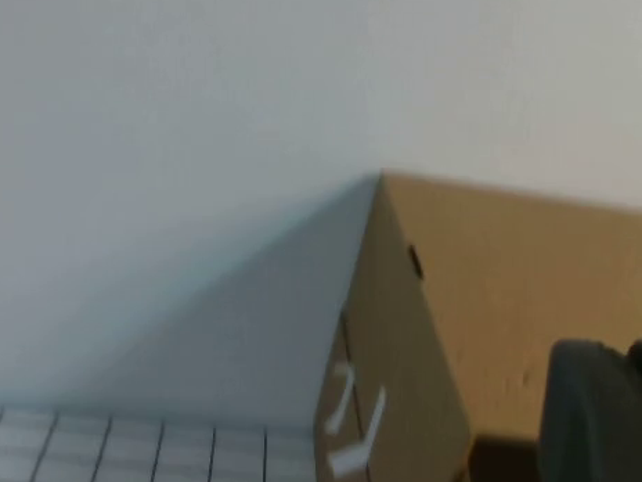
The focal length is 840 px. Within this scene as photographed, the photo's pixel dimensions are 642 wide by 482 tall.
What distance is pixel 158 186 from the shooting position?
601 mm

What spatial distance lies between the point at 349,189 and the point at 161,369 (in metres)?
0.224

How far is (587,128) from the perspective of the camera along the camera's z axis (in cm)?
59.1

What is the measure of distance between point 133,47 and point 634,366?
1.618ft

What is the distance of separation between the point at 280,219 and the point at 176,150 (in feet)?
0.301

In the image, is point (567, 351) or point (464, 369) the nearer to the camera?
point (567, 351)

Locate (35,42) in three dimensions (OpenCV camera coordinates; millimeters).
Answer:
(-187, -130, 545)

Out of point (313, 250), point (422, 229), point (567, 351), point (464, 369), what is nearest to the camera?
point (567, 351)

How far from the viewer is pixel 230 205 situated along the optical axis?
0.610m

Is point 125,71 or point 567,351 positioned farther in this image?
point 125,71

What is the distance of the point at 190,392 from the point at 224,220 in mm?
171

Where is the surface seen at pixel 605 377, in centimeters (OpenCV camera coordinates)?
(3.4, 1.6, 10.2)

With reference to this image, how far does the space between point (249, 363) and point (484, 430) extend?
0.352m

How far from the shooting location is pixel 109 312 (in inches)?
25.82

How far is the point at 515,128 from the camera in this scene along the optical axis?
1.930ft

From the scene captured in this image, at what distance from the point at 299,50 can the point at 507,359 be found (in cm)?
25.4

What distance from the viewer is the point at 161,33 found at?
545 millimetres

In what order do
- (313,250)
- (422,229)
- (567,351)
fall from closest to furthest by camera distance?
(567,351), (422,229), (313,250)

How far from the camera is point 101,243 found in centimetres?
62.2

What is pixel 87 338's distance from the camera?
2.191 ft

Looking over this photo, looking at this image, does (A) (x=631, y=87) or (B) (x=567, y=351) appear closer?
(B) (x=567, y=351)

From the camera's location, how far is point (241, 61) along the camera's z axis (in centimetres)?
55.7

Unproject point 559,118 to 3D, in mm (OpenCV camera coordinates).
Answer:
(165, -85, 586)
